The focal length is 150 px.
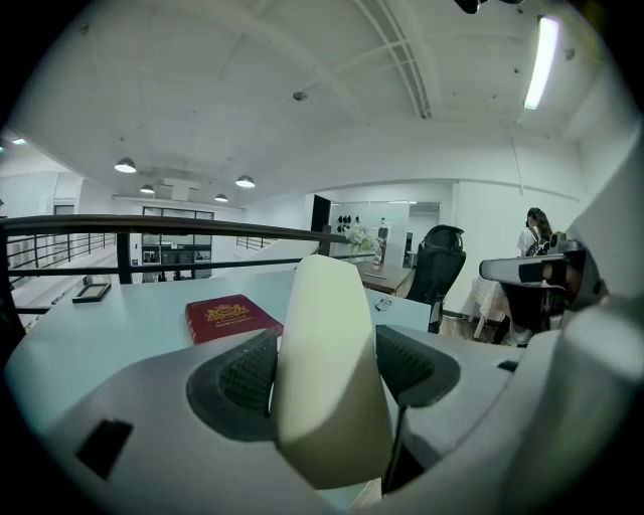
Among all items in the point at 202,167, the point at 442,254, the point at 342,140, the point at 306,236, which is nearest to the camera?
the point at 442,254

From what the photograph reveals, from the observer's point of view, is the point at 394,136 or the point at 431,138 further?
the point at 394,136

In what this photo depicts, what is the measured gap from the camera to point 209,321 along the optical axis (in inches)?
9.83

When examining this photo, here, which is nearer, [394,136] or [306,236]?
[306,236]

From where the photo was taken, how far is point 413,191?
3672 mm

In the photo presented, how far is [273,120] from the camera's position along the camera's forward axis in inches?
96.22

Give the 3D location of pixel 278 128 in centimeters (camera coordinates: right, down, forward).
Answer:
(-101.7, -281.6, 269.6)

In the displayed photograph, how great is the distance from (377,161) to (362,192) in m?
1.912

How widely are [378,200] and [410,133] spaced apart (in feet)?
7.929

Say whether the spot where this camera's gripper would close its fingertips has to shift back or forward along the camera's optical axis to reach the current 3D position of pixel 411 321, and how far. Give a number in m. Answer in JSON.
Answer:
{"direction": "forward", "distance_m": 0.307}

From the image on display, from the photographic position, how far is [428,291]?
0.897m

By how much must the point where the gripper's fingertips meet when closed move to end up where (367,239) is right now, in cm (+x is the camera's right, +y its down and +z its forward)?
(15.9, -11.2, 45.6)

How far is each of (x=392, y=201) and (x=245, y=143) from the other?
4.361 m

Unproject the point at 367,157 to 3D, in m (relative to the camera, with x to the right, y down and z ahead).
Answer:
(0.853, -1.921, 2.608)

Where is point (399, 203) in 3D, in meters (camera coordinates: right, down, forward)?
(2.236, -1.526, 4.079)

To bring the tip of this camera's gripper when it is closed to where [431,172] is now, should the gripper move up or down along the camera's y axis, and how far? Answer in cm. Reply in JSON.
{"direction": "up", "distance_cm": 141.3}

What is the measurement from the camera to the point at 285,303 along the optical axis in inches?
19.33

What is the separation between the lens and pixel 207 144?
268.6 centimetres

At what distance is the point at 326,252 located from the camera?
3.583m

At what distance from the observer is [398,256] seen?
422.1cm

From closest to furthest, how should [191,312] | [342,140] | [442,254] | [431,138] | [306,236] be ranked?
[191,312] → [442,254] → [306,236] → [431,138] → [342,140]

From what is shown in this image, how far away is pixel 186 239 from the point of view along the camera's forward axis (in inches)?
203.50

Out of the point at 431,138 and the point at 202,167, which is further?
the point at 202,167

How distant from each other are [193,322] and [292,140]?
4188 millimetres

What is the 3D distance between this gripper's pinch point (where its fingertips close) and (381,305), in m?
0.481

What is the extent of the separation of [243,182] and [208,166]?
1.707m

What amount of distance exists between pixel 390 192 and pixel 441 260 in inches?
152.18
